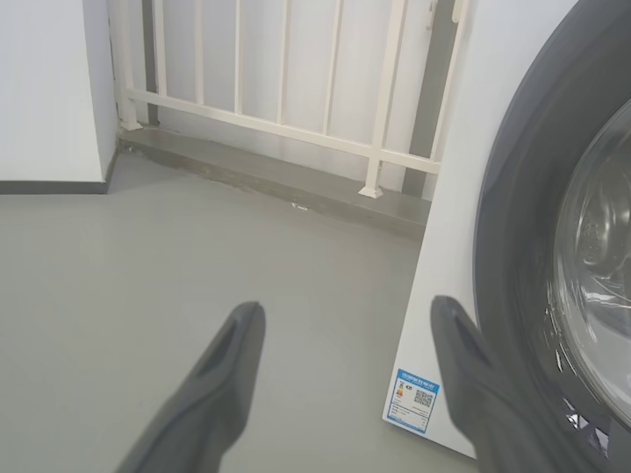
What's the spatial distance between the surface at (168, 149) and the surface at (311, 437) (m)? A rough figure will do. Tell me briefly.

I get 1.3 m.

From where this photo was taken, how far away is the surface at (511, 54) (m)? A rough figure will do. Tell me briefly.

0.4 m from the camera.

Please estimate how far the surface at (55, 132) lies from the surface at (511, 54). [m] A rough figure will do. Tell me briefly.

roughly 1.3 m

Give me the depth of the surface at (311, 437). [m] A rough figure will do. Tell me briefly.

Roughly 0.7 m.

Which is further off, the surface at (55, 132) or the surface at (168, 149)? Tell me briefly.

The surface at (168, 149) is the farther one.

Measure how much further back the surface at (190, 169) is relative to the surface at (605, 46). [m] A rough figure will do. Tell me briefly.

1.2 m farther.

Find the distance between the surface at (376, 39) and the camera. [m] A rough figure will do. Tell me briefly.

Roughly 1.2 m from the viewpoint.

